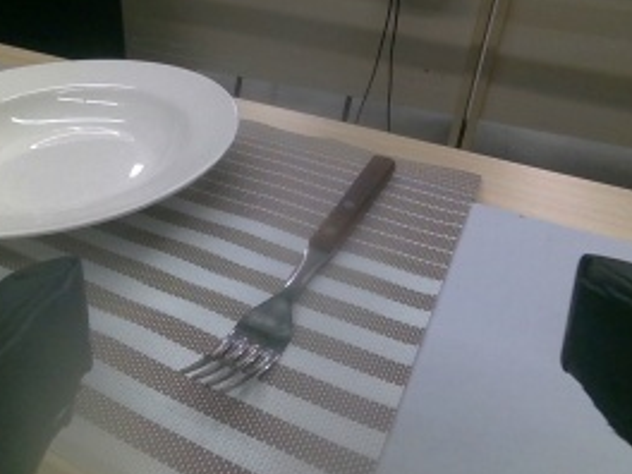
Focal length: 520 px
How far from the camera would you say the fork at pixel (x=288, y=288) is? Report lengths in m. The depth is 0.242 meters.
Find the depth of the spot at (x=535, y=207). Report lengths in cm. Roughly 34.0 centimeters.
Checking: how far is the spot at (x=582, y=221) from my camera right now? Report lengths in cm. It's roughly 32.6 centimeters from the lens.
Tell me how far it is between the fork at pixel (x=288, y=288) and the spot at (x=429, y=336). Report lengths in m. ~0.066 meters
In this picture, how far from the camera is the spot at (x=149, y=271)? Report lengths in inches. It's 9.6 inches away.
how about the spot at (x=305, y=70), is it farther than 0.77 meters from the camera Yep.
